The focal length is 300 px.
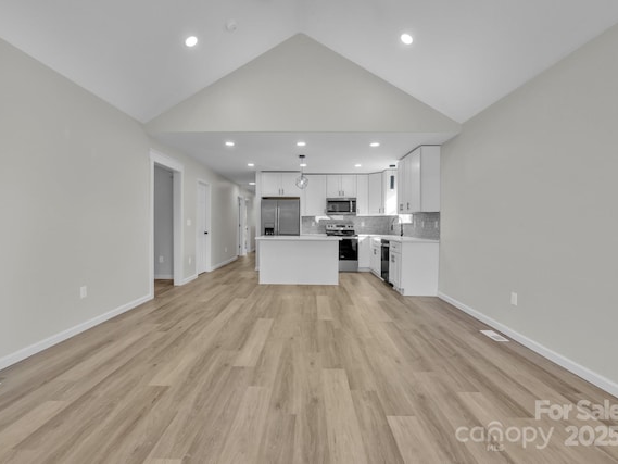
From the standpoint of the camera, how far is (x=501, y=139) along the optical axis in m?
3.32

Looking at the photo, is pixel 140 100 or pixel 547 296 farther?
pixel 140 100

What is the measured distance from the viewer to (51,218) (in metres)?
2.67

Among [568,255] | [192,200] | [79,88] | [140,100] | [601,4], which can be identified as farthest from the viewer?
[192,200]

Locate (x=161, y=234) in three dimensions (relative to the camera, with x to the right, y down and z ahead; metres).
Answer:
(-2.98, 0.05, 5.90)

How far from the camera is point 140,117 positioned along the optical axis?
3.95 meters

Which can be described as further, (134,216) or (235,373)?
(134,216)

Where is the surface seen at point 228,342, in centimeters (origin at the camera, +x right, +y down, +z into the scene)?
(-77, 105, 281)

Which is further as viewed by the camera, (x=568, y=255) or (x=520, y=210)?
(x=520, y=210)

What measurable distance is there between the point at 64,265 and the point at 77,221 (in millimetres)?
466

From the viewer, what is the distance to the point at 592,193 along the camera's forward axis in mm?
2256

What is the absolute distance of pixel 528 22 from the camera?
2.43 meters

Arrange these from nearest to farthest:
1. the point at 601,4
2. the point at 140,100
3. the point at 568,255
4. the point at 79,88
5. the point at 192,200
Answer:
1. the point at 601,4
2. the point at 568,255
3. the point at 79,88
4. the point at 140,100
5. the point at 192,200

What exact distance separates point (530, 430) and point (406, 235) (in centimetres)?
494

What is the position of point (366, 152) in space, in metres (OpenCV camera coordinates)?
(1.00, -1.39, 5.28)

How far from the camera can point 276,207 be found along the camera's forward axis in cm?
720

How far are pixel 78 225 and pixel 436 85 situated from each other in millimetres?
4306

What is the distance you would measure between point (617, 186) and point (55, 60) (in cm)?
458

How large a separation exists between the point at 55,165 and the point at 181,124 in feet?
5.70

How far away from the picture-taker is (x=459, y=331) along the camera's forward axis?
322 centimetres

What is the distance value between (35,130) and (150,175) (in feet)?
5.75

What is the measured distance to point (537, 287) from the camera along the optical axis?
9.15ft

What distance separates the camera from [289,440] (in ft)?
5.07
